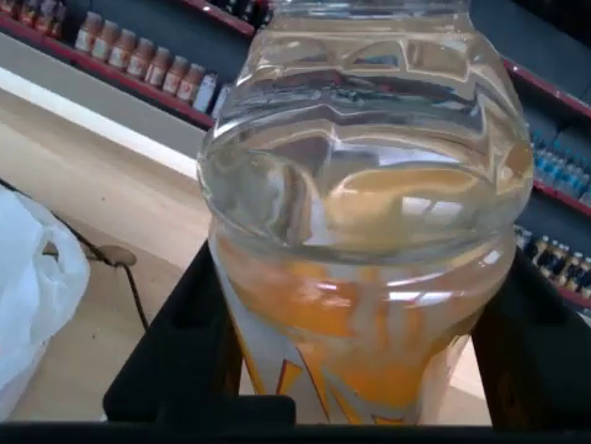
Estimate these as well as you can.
- Where along the depth axis is the spot at 528,105, counting from the camera? Answer in a sentence.
- The spot at 528,105 sits 1.762 m from the camera.
- Where along the depth axis is the spot at 37,179, counting from the camera? Answer in a sentence.
- The spot at 37,179 sits 0.543 m from the camera.
- Where along the depth axis is the spot at 5,172, counting from the camera? Answer in a sentence.
- The spot at 5,172 sits 0.544 m from the camera.
- Where along the depth axis is the spot at 191,36, counting from the camera? Answer in a sentence.
- The spot at 191,36 sits 1.852 m from the camera.
- Where along the depth axis is the spot at 42,413, counting from the camera? Answer in a sentence.
- The spot at 42,413 sits 0.315 m from the camera.
